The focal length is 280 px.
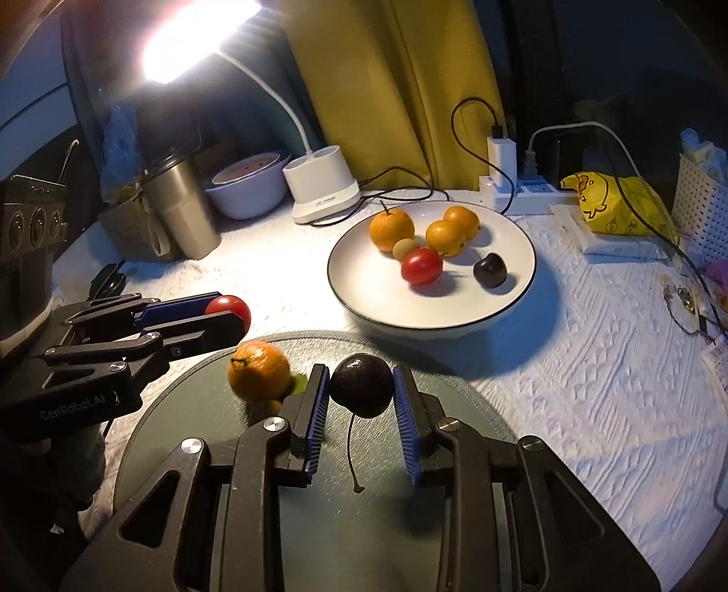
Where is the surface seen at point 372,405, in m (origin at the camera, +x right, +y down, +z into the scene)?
(0.005, 0.045, 0.111)

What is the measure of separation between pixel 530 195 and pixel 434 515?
324mm

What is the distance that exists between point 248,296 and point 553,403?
28.6 centimetres

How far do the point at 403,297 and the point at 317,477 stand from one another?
0.491 feet

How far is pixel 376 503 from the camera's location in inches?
4.72

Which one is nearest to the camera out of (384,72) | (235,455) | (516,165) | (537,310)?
(235,455)

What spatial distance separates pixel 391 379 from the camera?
0.12 m

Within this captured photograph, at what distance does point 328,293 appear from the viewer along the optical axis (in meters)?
0.26

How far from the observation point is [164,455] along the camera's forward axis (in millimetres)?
155

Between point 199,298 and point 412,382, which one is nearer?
point 412,382

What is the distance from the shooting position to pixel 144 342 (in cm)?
9.2

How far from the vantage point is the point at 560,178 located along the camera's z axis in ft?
0.82

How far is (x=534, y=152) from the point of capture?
0.27m

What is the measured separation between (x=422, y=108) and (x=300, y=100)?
18.4 centimetres

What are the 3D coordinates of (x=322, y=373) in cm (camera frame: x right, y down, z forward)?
(-1.6, 3.2, 11.3)

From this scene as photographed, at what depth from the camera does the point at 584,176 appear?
0.674 feet

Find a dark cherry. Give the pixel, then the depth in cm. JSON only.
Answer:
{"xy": [361, 385], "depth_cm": 11.0}

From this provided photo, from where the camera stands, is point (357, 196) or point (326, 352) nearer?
point (326, 352)
